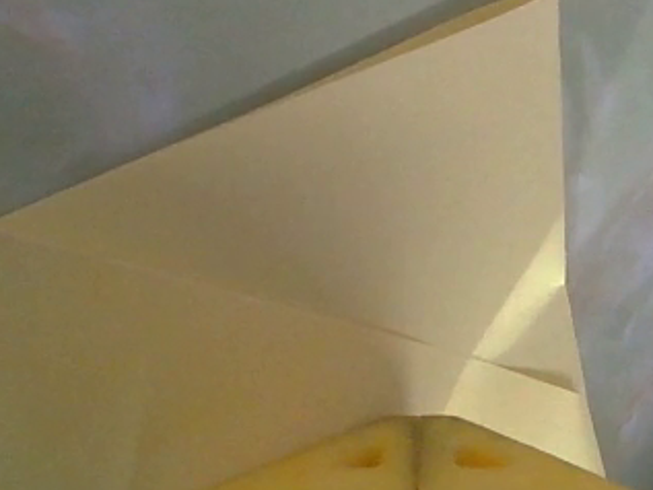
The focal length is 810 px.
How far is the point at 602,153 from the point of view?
0.353ft

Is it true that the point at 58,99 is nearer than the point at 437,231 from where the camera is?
Yes

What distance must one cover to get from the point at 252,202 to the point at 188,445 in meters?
0.023

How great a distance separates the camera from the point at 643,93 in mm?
111

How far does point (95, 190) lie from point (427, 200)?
0.121 feet

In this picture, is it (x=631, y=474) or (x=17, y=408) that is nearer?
(x=17, y=408)

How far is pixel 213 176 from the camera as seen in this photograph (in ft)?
0.226

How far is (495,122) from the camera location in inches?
3.53

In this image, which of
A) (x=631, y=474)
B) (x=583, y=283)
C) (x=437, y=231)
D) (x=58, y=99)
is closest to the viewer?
(x=58, y=99)

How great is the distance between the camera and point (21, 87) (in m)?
0.058

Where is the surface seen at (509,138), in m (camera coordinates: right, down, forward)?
(0.021, -0.012, 0.092)

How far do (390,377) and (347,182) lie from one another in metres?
0.025

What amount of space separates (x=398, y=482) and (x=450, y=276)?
0.026 meters

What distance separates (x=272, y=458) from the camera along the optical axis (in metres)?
0.083

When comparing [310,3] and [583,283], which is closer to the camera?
[310,3]

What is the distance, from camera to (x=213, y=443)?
0.078 meters

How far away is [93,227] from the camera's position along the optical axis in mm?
64

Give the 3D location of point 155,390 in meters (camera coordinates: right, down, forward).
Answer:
(-0.014, 0.012, 0.072)

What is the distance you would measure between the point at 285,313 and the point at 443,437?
0.022 m

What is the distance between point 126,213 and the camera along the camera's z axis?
6.5cm

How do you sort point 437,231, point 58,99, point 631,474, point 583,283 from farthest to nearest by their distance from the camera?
point 631,474 → point 583,283 → point 437,231 → point 58,99

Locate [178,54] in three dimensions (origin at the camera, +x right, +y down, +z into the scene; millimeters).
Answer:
(-12, -15, 64)

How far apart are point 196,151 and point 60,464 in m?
0.027
